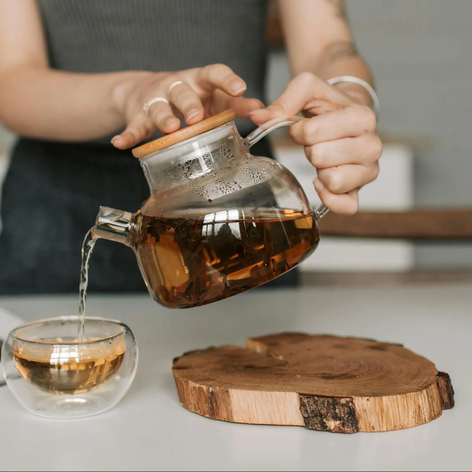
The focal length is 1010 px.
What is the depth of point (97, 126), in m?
1.091
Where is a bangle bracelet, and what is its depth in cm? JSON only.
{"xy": [363, 84], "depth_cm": 106.5}
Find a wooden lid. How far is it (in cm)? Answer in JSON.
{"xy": [184, 133], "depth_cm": 76.5}
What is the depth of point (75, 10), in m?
1.289
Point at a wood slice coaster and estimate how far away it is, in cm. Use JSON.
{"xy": [314, 384], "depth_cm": 80.1}
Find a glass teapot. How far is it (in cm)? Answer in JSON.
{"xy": [213, 215], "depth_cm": 77.7}
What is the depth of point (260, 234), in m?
0.783
